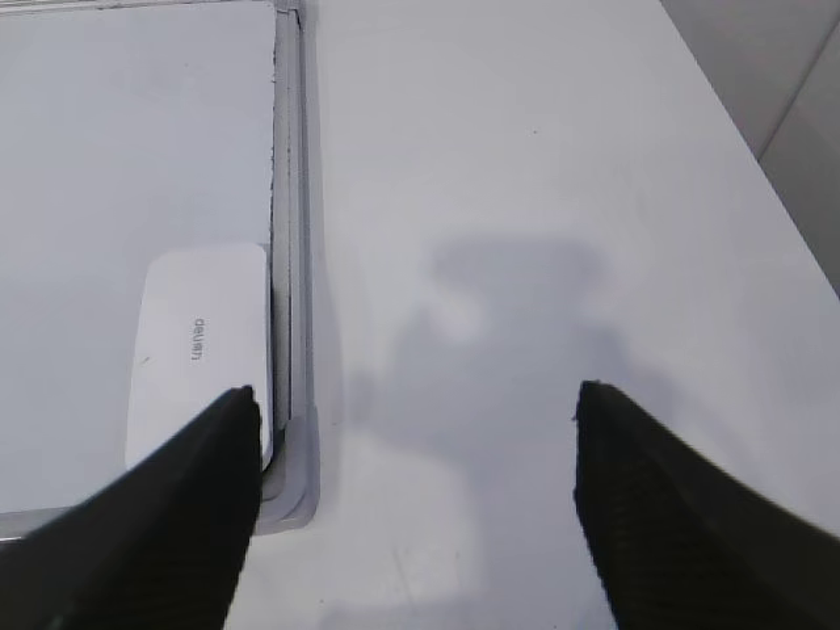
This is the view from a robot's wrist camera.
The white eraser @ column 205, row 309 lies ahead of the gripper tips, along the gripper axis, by 19.2 centimetres.
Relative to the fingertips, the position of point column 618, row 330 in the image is higher.
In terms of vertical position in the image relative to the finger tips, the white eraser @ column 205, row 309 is further up.
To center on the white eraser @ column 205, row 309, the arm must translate left.
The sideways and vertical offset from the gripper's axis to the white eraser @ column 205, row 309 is 10.2 centimetres to the left and 6.8 centimetres down.
